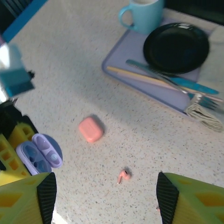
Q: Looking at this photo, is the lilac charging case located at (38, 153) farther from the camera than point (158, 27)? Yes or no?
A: no
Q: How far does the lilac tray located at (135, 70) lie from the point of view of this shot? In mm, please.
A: 462 mm
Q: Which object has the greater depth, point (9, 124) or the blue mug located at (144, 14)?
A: the blue mug located at (144, 14)
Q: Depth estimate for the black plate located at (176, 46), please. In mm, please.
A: 453 mm
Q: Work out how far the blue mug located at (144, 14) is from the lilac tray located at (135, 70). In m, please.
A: 0.127 m
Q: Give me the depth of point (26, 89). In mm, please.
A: 167 mm
